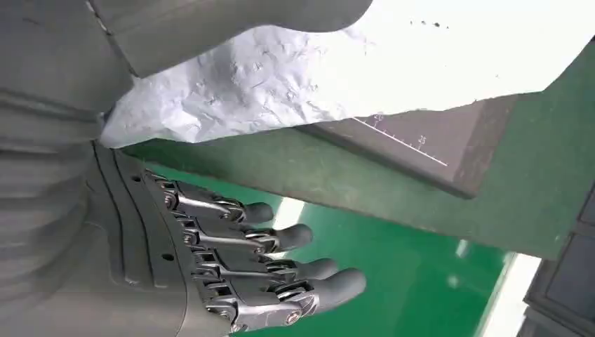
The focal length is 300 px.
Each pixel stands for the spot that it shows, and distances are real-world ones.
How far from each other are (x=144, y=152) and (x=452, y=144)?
0.734 ft

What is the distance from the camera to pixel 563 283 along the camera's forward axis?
5.735ft

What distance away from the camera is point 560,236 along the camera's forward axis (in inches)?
17.75

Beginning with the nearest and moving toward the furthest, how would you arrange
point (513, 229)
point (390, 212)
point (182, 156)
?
1. point (182, 156)
2. point (390, 212)
3. point (513, 229)

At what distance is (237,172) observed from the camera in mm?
205

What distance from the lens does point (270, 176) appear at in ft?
0.712

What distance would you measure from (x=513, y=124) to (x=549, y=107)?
0.221 feet

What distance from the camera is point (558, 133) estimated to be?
37.5cm

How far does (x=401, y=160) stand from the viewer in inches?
8.71

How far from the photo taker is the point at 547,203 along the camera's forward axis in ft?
1.333

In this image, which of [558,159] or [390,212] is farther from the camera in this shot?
[558,159]

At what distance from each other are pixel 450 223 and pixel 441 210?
0.024 meters

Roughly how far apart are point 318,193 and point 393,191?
7.9 cm

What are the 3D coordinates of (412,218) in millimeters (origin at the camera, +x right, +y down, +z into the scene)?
(111, 46, 293)

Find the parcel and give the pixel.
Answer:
(315, 78)

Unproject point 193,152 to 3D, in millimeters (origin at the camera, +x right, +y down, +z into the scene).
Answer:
(-65, -12, 189)

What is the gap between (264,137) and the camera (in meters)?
0.207

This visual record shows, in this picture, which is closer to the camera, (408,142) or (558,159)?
(408,142)
